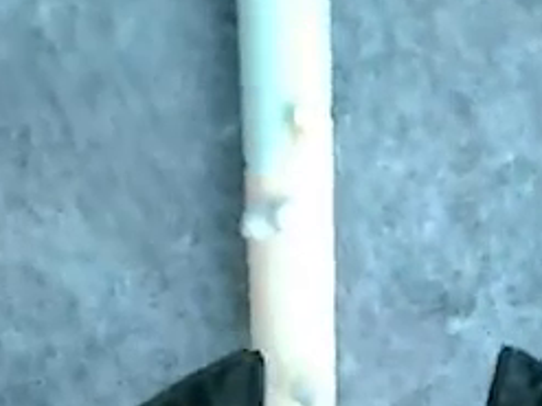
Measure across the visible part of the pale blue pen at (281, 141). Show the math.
Physical size ≈ 1.3 cm
Endpoints: (242, 142), (331, 140)
Size in the image = √((331 − 242)² + (142 − 140)²) = 89 px
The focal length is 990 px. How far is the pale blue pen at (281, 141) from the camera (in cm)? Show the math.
Depth = focal length × physical size / size in the image = 990 × 1.3 / 89 = 14.5 cm
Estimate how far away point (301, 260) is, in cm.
14.1
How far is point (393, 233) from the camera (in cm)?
14.8
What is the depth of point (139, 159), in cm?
14.3
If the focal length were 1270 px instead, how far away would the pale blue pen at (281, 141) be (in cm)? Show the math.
Depth = focal length × physical size / size in the image = 1270 × 1.3 / 89 = 18.6 cm
